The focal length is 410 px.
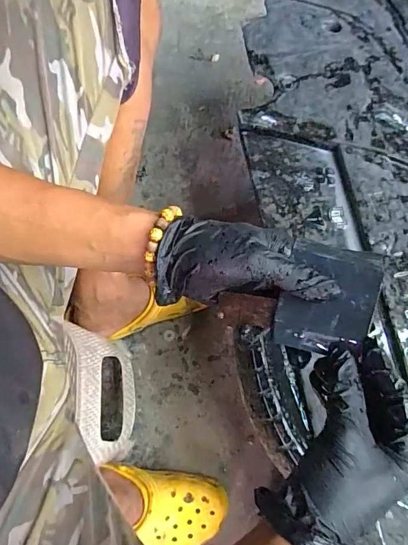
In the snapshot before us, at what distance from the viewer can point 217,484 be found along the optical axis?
0.61m

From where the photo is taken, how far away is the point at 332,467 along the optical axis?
0.802 feet

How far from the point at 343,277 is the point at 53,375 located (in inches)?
10.99

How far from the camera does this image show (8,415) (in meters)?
0.31

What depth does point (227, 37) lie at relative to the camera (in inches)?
35.14

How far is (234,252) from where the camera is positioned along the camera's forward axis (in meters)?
0.29

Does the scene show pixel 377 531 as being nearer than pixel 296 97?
Yes

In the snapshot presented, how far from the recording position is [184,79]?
86.6 cm

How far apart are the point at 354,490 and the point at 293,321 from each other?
0.401 ft

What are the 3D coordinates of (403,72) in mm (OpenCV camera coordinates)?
(279, -278, 573)

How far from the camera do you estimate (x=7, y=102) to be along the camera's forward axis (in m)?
0.39

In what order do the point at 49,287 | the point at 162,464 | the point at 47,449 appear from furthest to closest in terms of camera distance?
the point at 162,464 > the point at 49,287 > the point at 47,449

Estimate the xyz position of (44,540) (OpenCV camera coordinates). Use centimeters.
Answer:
(-12.9, 21.8, 32.5)

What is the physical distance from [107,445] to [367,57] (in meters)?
0.65

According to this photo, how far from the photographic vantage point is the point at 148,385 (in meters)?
0.68

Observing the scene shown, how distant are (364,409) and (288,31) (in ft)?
1.74

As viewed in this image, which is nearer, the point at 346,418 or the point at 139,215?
the point at 346,418

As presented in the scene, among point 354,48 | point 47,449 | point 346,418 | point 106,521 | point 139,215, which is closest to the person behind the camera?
point 346,418

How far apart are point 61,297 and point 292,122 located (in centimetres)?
36.2

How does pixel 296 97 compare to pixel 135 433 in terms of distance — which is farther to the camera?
pixel 135 433

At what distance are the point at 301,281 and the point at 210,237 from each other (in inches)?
2.86

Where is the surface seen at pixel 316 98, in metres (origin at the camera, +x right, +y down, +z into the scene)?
(0.149, -0.228, 0.548)

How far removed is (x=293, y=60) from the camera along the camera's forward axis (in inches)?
22.16
